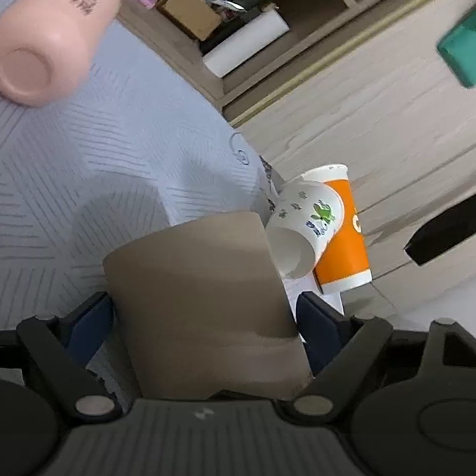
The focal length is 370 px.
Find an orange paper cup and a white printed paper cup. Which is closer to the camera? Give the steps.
Orange paper cup: pixel (342, 268), depth ≈ 37.5 cm
White printed paper cup: pixel (309, 212), depth ≈ 31.1 cm
Depths: 31.1 < 37.5
Answer: white printed paper cup
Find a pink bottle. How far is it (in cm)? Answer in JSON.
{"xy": [40, 48], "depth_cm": 15.2}
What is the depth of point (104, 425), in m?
0.054
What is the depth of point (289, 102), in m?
0.630
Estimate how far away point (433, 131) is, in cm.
65.1
